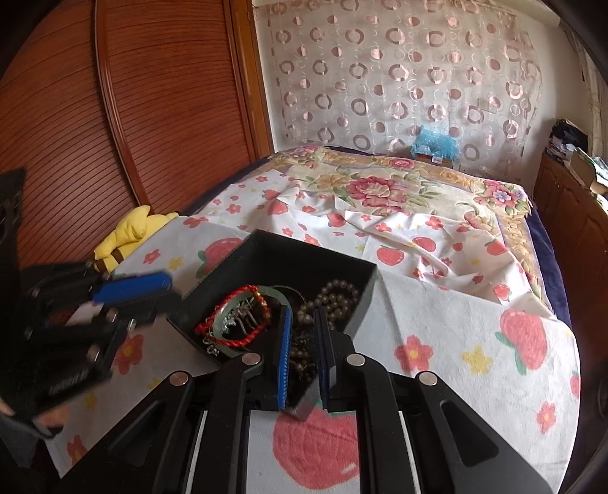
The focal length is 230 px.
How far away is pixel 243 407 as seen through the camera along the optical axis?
0.058 metres

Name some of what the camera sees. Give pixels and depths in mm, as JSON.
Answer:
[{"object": "beads", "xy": [334, 296], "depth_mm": 215}]

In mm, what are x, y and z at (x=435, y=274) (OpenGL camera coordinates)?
(351, -48, -549)

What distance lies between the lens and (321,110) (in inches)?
69.28

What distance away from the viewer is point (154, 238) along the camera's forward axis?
1.200 ft

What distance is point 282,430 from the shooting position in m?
0.142

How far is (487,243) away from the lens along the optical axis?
20.69 inches

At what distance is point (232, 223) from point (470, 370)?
756 millimetres

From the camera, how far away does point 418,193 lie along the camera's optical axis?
2.962 ft

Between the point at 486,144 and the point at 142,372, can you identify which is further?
the point at 486,144

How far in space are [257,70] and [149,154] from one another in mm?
1595

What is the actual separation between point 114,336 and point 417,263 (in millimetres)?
645

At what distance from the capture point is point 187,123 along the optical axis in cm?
80.8

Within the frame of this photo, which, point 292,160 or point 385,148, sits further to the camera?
point 385,148

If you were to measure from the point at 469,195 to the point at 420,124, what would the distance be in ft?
3.283

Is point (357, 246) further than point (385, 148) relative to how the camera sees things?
No

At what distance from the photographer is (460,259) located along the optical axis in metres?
0.564

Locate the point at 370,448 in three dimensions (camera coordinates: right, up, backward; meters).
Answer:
(0.017, -0.049, -0.042)
